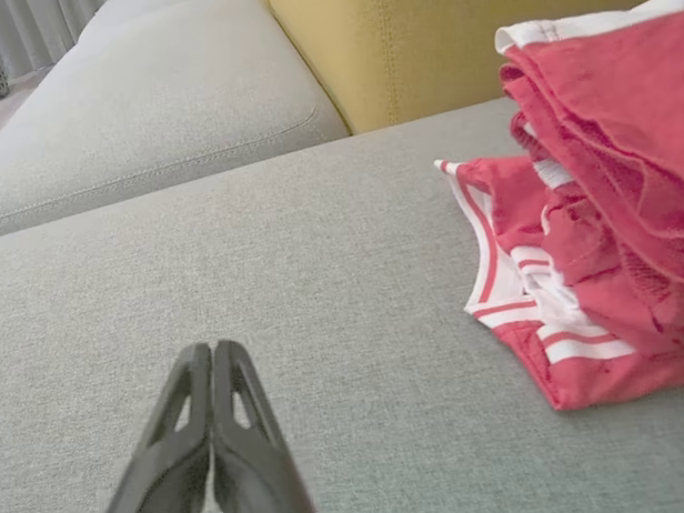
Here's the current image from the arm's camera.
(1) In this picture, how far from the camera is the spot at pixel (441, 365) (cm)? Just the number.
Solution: 24.5
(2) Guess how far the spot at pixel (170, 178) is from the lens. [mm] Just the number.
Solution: 631
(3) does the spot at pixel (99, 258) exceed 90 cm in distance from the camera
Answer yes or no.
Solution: no
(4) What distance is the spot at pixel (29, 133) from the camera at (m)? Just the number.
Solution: 0.745
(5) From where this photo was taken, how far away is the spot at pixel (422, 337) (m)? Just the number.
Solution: 0.260
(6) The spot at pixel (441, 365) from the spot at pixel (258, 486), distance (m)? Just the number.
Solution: 0.185
